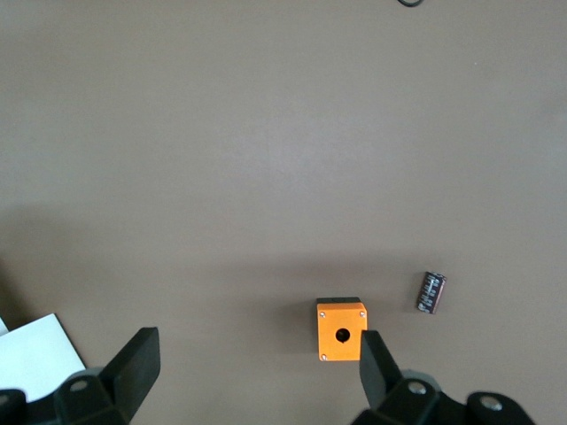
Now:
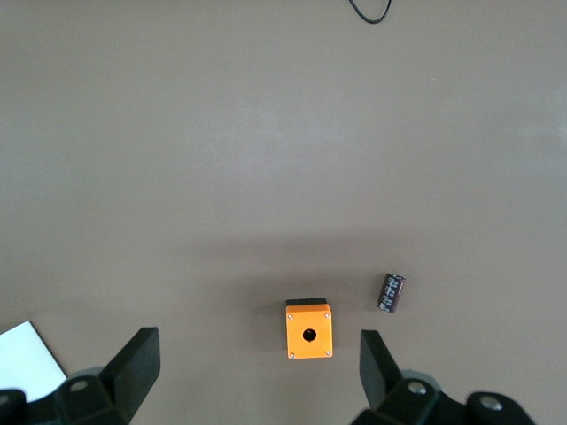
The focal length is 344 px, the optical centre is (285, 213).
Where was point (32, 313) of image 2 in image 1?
[57, 306]
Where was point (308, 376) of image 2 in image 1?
[340, 382]
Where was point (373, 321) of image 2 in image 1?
[411, 323]
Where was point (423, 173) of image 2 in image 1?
[465, 163]
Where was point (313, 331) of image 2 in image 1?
[346, 331]
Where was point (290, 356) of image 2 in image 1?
[321, 358]
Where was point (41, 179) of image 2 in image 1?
[70, 168]
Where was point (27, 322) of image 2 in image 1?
[52, 314]
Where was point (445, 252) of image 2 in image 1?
[490, 250]
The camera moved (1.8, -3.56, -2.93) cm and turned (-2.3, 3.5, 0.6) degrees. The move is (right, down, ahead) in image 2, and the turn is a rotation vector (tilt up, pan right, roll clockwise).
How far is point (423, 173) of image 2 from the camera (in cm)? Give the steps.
Same point in image 1: (465, 163)
Lens distortion: small
Corrected for the turn = (465, 163) rotated by (2.3, -3.5, -0.6) degrees = (440, 149)
Disparity in y = 149 − 173 = -24 px
Pixels from centre = 149 − 213 = -64 px
Depth = (focal length × move down − pixels from centre × move ahead) ÷ disparity = (344 × (-3.56) − (-64) × (-2.93)) ÷ (-24) = (-1224.64 − 187.52) ÷ (-24) = -1412.16 ÷ (-24) = 58.8 cm
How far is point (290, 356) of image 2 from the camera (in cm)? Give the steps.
Same point in image 1: (321, 358)
Lens distortion: small
Corrected for the turn = (321, 358) rotated by (2.3, -3.5, -0.6) degrees = (301, 341)
Disparity in y = 341 − 356 = -15 px
Pixels from centre = 341 − 213 = 128 px
Depth = (focal length × move down − pixels from centre × move ahead) ÷ disparity = (344 × (-3.56) − 128 × (-2.93)) ÷ (-15) = (-1224.64 − (-375.04)) ÷ (-15) = -849.6 ÷ (-15) = 56.6 cm
